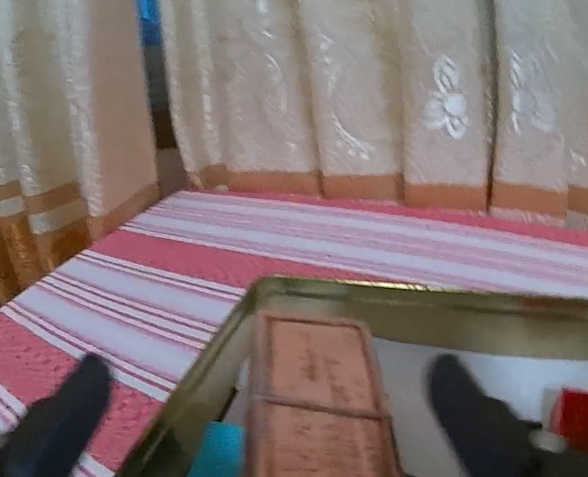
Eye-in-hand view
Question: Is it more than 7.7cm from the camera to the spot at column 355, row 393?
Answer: Yes.

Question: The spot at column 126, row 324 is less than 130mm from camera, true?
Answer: No.

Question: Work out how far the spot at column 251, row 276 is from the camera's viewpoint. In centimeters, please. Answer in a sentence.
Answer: From the viewpoint of this photo, the spot at column 251, row 276 is 32cm away.

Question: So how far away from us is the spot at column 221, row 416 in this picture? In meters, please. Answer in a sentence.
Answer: The spot at column 221, row 416 lies at roughly 0.19m from the camera.

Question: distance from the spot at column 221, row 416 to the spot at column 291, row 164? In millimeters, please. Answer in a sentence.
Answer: The distance from the spot at column 221, row 416 to the spot at column 291, row 164 is 326mm.

